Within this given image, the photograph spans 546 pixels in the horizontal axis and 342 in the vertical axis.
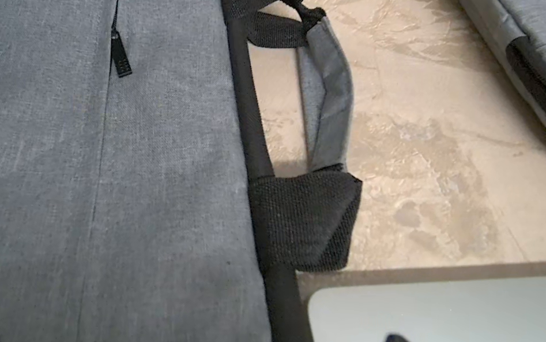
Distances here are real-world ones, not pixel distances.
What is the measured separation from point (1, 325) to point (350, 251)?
0.150 metres

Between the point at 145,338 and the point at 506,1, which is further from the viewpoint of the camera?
the point at 506,1

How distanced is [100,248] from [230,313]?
5.4 centimetres

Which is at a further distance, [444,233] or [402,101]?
[402,101]

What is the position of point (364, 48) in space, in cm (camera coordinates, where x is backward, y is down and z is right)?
(-28.1, -8.1, 6.0)

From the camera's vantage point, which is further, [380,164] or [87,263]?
[380,164]

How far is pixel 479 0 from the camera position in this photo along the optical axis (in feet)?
0.955

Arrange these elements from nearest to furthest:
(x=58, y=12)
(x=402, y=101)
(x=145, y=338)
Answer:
1. (x=145, y=338)
2. (x=58, y=12)
3. (x=402, y=101)

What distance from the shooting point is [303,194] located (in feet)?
0.557

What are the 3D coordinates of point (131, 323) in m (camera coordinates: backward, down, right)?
(-0.134, 0.050, -0.051)

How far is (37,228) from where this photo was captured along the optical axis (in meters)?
0.140

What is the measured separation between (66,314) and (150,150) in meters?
0.072

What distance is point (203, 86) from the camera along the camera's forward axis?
0.202m

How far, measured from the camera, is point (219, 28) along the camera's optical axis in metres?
0.228

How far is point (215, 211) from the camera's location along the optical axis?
0.163 meters

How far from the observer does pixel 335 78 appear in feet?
0.783

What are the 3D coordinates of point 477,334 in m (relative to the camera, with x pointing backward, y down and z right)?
(-0.177, 0.059, 0.077)

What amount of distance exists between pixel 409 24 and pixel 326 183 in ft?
0.602

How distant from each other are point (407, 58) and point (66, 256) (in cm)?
24.4

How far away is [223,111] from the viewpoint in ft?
0.645

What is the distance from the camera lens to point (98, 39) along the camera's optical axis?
0.202m

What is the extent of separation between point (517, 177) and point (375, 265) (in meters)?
0.103

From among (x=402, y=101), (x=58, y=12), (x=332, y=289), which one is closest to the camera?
(x=332, y=289)
